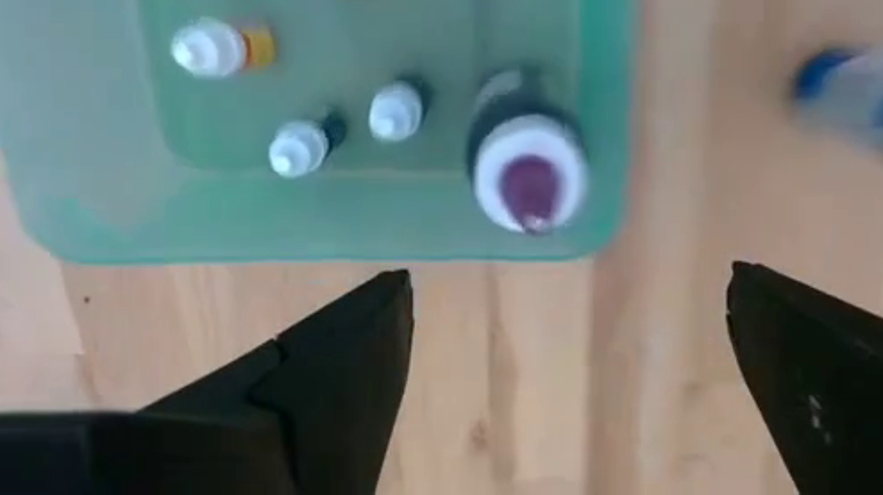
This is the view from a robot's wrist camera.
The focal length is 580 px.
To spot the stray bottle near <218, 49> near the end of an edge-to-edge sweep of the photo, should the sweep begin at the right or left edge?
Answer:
right
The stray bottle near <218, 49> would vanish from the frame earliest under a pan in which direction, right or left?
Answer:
right
